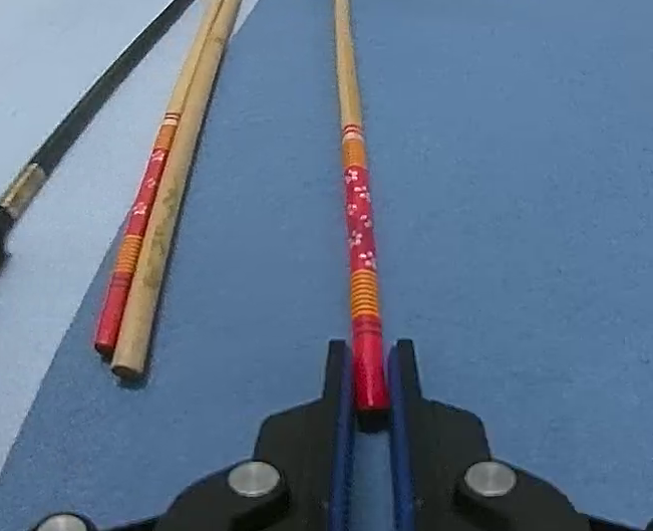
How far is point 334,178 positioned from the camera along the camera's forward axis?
6.72 inches

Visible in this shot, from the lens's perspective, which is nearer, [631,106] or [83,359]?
[83,359]

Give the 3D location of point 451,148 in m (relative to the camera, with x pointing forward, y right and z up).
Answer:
(0.172, 0.036, 0.034)

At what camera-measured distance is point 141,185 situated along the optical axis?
174mm

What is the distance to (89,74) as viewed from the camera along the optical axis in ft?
0.762

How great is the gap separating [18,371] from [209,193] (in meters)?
0.074

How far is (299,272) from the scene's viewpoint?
0.151 m

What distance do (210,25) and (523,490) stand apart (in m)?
0.212

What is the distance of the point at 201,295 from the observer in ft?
0.495

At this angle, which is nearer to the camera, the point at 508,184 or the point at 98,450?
the point at 98,450

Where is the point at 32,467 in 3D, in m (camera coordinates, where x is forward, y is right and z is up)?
(0.125, -0.068, -0.047)

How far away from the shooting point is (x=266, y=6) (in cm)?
24.4

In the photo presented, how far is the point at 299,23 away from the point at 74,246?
0.127 m

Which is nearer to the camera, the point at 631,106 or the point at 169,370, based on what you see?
the point at 169,370

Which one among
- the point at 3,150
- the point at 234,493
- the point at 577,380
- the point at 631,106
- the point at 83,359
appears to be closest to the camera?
the point at 234,493

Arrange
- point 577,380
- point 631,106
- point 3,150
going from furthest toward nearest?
point 3,150 > point 631,106 > point 577,380

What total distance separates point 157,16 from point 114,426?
0.616 ft

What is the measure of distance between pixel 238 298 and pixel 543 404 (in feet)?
0.246

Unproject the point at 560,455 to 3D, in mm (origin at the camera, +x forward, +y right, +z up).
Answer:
(112, 46, -38)

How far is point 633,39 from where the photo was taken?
198 mm

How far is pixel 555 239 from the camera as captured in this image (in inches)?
5.76

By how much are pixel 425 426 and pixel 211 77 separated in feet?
0.509

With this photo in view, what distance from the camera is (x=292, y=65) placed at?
21.1 cm
